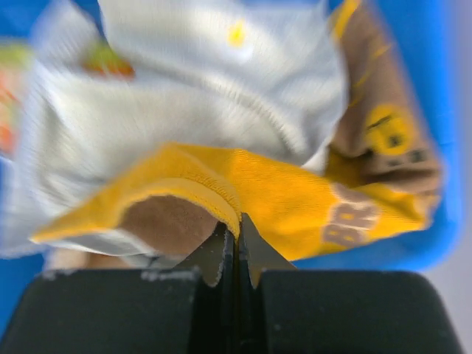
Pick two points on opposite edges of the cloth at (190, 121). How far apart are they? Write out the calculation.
Actual span ≈ 26.8 cm
Edges: (34, 121), (338, 121)
Span in the image = 338 - 34 = 304 px
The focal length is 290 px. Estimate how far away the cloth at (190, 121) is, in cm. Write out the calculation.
Distance from the camera = focal length × actual span / span in the image = 290 × 26.8 / 304 = 25.6 cm
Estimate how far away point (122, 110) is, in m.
0.240
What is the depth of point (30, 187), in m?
0.243
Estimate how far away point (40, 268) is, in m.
0.252
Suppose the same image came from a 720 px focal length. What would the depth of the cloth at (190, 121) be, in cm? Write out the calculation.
Distance from the camera = focal length × actual span / span in the image = 720 × 26.8 / 304 = 63.5 cm
